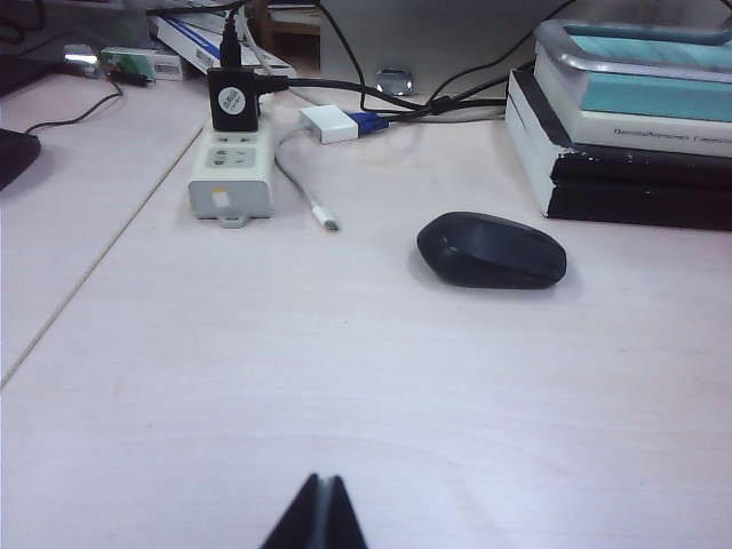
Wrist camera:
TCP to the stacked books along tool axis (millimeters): 325
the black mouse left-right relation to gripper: right
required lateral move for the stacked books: right
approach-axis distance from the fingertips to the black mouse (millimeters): 225
